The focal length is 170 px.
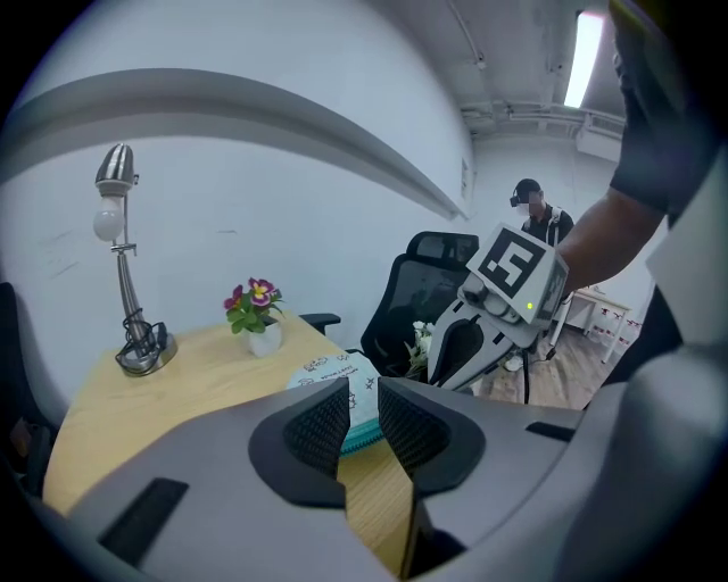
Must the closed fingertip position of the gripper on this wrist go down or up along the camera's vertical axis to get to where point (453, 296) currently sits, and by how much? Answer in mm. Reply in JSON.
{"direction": "up", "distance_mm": 38}

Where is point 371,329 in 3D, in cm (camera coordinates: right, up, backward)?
(3.7, -18.8, -86.5)

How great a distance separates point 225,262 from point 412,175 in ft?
4.58

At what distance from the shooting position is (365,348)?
882mm

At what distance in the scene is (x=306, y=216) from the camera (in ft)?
2.39

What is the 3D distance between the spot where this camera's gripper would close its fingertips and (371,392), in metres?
0.12

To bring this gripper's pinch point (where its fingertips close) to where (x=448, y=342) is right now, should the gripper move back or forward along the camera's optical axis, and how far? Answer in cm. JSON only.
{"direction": "forward", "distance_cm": 9.1}

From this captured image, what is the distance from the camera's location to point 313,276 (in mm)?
839

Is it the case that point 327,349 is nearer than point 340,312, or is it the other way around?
point 327,349

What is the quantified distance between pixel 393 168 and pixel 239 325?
1339 mm

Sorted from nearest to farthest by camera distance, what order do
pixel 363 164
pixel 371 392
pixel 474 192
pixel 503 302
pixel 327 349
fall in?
pixel 503 302 < pixel 371 392 < pixel 327 349 < pixel 363 164 < pixel 474 192

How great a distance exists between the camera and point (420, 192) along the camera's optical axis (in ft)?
4.82

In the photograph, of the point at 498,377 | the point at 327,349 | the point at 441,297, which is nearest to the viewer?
the point at 327,349

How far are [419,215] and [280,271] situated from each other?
138.4 centimetres

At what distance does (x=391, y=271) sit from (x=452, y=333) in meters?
0.76

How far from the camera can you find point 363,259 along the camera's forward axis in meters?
1.09

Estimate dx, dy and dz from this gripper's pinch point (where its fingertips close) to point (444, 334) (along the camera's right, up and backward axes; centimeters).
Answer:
(9.4, 0.0, -9.3)

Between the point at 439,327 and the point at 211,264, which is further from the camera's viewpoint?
the point at 211,264

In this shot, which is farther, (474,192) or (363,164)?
(474,192)

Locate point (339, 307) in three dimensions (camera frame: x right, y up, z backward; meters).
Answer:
(-0.149, -0.091, -1.025)

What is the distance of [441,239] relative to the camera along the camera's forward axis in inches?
31.01

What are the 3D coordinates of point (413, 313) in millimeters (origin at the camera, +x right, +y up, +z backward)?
(227, -96, -771)

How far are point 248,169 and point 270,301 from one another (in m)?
0.58

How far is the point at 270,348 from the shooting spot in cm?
31.3

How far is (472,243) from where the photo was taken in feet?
2.16

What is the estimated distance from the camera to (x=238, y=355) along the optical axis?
0.997ft

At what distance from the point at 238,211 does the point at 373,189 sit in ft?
2.65
